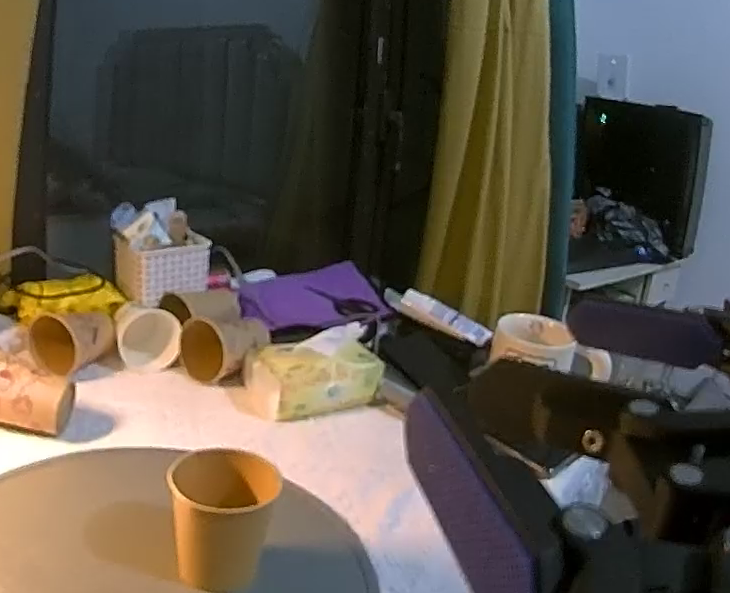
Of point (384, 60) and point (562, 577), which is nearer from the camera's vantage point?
point (562, 577)

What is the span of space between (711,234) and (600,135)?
563 millimetres

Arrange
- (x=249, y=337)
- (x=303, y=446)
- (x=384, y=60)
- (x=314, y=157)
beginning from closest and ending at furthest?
(x=303, y=446), (x=249, y=337), (x=384, y=60), (x=314, y=157)

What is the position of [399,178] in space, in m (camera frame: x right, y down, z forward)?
(0.083, -0.263, 1.371)

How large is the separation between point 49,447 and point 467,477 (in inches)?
19.08

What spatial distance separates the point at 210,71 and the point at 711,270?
1874 millimetres

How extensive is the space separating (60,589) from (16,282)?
469mm

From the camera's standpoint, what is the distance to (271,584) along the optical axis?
37.8 cm

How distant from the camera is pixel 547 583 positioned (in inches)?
3.24

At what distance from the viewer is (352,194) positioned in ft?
4.572

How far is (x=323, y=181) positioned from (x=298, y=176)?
3.11 inches

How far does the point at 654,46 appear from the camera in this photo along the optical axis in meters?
1.983

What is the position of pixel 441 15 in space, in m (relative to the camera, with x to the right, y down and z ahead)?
(0.201, -0.617, 1.276)

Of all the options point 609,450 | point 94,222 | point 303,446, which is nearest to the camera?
point 609,450

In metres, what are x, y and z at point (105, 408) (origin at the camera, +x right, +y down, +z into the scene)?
(-0.249, 0.115, 0.556)

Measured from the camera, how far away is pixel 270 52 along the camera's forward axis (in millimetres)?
1143

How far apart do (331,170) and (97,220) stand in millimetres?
682

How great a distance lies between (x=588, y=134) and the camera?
197.4cm

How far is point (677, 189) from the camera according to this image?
1.775 meters

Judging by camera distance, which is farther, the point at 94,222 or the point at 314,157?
the point at 314,157

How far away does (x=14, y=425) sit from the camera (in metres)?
0.480

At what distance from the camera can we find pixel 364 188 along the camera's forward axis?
1361mm
